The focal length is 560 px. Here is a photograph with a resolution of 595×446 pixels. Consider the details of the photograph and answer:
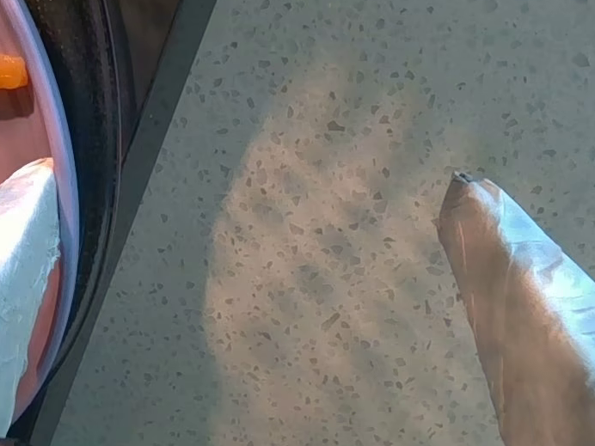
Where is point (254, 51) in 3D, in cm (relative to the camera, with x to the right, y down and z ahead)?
(-1.5, -5.8, 18.6)

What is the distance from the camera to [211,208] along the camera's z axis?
20.6cm

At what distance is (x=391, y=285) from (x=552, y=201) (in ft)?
0.191

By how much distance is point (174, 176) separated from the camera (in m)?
0.203

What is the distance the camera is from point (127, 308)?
0.734 ft

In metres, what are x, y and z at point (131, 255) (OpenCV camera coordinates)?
(-0.067, 0.013, 0.215)

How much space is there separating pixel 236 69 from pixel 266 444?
156mm

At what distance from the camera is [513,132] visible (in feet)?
0.615

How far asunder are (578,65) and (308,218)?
0.309 feet

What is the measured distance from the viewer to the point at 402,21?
0.179m

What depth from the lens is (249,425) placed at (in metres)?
0.236

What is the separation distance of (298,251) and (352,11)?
84mm

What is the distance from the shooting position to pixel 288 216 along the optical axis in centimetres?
20.4

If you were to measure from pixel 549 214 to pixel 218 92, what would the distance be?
0.116 m

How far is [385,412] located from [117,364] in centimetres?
11.3

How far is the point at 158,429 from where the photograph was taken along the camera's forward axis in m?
0.242

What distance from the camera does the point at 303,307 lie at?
0.707 feet

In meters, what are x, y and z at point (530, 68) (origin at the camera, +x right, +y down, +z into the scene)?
(0.069, -0.047, 0.181)
